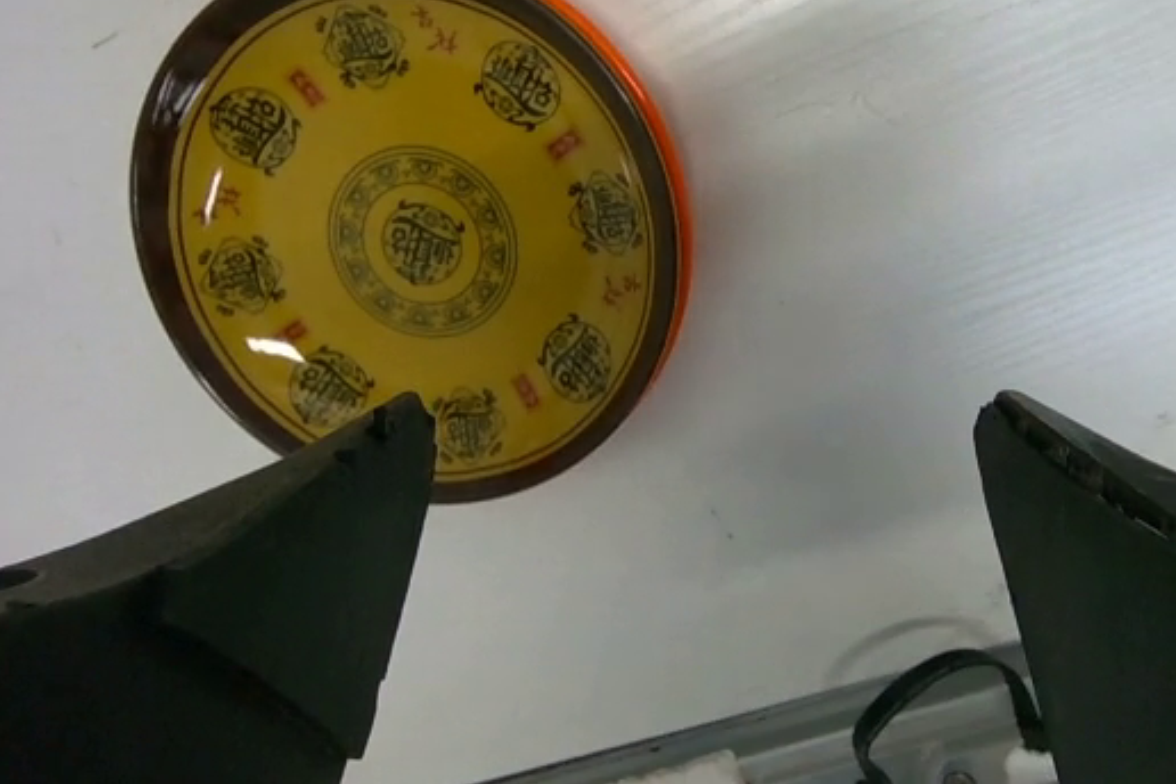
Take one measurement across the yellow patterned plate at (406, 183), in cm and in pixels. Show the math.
Physical size ≈ 14.8 cm
Opposite edges: (139, 130), (684, 296)
Size in the image = √((684 - 139)² + (296 - 130)²) = 570 px
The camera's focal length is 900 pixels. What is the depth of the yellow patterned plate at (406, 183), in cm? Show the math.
Distance = focal length · physical size / size in the image = 900 · 14.8 / 570 = 23.4 cm
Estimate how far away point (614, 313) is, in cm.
23.9
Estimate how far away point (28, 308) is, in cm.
28.2
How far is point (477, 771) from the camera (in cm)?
31.6
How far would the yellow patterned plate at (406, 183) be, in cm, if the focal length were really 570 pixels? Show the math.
Distance = focal length · physical size / size in the image = 570 · 14.8 / 570 = 14.8 cm
